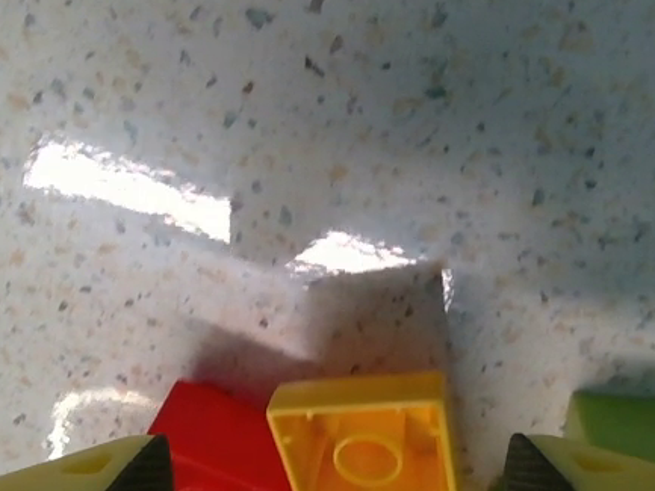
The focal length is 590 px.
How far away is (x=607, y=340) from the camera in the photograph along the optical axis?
0.115 meters

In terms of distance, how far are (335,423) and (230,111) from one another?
60 mm

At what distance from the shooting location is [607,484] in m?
0.071

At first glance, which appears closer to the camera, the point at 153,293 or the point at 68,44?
the point at 68,44

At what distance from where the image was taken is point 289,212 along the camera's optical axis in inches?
4.45

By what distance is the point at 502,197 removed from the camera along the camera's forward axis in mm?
105

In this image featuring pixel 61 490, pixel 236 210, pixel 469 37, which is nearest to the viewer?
pixel 61 490

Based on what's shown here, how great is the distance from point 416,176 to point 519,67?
0.081ft

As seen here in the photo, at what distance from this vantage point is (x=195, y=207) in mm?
115

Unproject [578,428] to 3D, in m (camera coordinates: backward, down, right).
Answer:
(-0.117, 0.036, 0.050)

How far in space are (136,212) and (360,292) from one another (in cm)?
4.7

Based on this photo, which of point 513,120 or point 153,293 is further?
point 153,293

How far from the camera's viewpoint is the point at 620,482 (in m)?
0.071

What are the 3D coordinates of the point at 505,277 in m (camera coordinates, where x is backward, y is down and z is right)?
(-0.112, 0.006, 0.034)

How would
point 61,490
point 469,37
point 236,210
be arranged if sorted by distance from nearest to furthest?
point 61,490
point 469,37
point 236,210

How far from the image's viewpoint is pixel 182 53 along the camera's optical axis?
0.102 metres

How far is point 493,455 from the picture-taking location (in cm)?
13.3

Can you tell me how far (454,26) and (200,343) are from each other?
83 mm

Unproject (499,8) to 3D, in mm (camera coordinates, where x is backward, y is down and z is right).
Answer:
(-91, -37, 27)

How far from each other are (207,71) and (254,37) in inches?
0.42

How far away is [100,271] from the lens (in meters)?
0.126

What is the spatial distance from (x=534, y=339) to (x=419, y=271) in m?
0.027

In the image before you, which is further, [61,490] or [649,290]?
[649,290]
